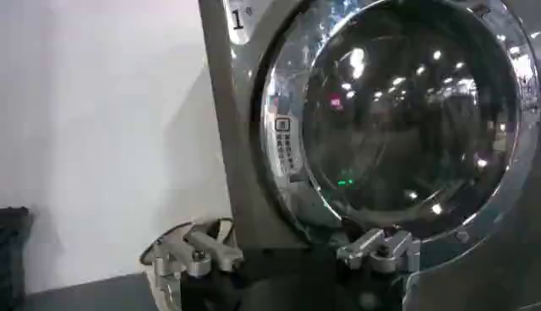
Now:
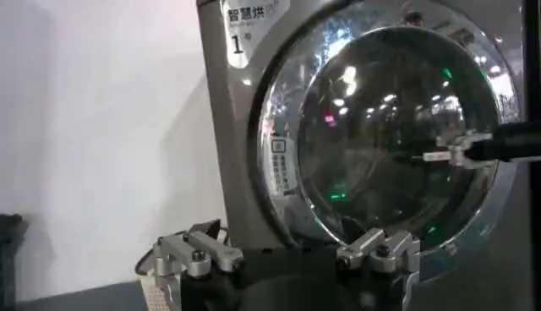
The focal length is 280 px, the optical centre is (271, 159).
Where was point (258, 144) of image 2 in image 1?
[261, 125]
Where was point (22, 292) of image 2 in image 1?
[31, 285]
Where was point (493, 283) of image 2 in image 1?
[509, 270]
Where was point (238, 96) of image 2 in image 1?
[240, 75]
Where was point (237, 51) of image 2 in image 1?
[237, 26]
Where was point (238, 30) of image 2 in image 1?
[239, 3]
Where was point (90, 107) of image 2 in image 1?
[92, 99]
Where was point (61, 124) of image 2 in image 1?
[64, 117]
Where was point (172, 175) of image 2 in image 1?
[176, 166]
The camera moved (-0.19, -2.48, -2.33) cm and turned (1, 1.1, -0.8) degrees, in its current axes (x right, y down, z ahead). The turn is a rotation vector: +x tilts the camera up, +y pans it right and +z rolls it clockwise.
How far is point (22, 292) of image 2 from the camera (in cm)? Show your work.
Match in image 1: (31, 285)
Lens distortion: small
Corrected for the turn = (31, 285) rotated by (-1, -1.1, 0.8) degrees = (18, 290)
Disparity in x = 18 - 22 = -4 px, too small to triangulate
Depth by eye ~ 128.0 cm
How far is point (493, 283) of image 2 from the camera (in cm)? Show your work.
Match in image 1: (509, 270)
Lens distortion: small
Corrected for the turn = (509, 270) rotated by (-1, -1.1, 0.8) degrees = (500, 277)
Disparity in x = 500 - 493 = 7 px, too small to triangulate
Depth by eye ~ 67.6 cm
